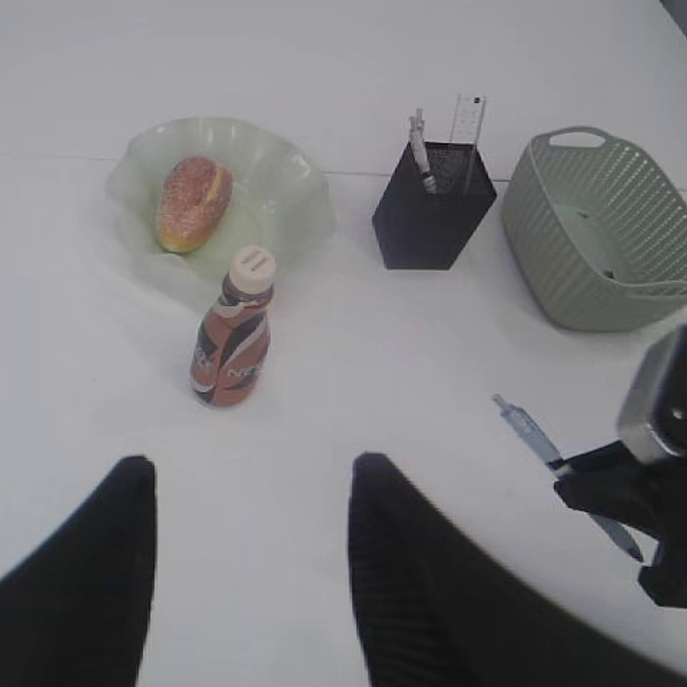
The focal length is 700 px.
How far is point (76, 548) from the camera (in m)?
0.087
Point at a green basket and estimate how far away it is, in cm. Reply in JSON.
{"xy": [600, 231], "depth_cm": 80.4}
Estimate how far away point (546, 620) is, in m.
0.072
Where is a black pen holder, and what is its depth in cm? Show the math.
Location: (435, 221)
Endpoints: (406, 267), (462, 145)
Size in the image = sqrt((462 - 406)^2 + (267 - 145)^2) = 134 px
Actual size: about 12.8 cm
Depth = focal length * actual size / size in the image = 700 * 12.8 / 134 = 66.9 cm
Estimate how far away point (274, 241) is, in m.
0.713
